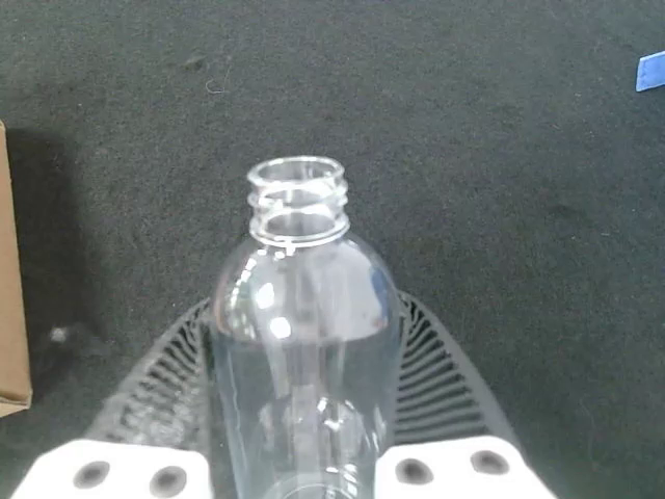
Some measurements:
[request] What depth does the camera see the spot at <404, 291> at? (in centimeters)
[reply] 21.2
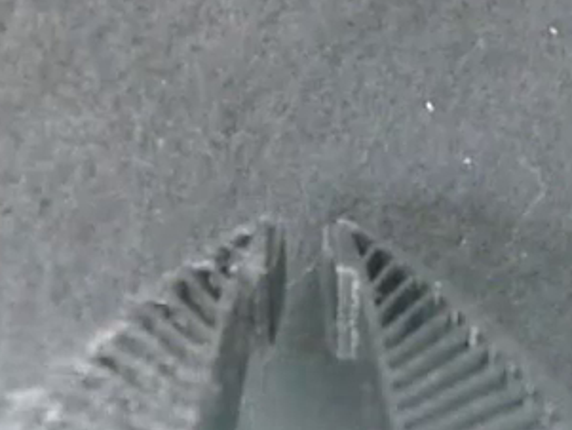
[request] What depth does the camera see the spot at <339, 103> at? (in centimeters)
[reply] 14.8
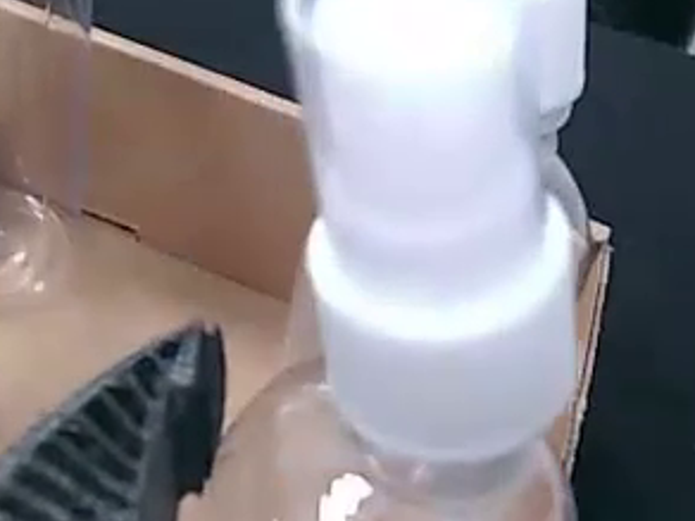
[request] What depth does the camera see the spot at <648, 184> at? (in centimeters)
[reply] 30.8
